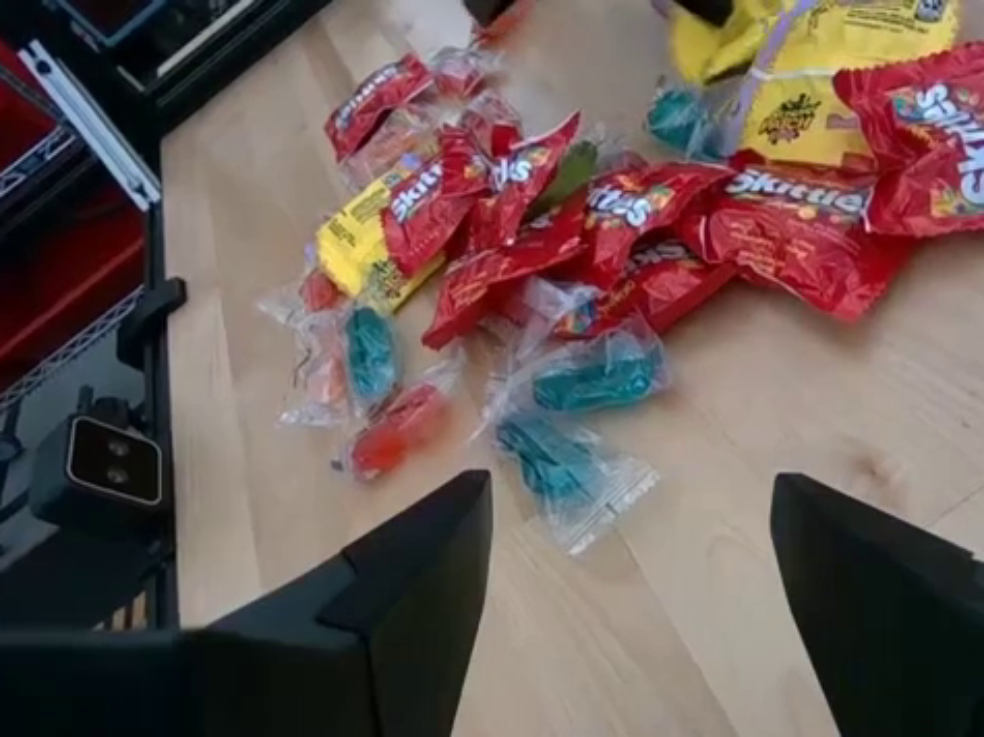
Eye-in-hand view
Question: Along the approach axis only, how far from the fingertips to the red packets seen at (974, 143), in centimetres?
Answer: 13.2

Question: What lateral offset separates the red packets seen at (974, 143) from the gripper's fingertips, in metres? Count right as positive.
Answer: +0.119

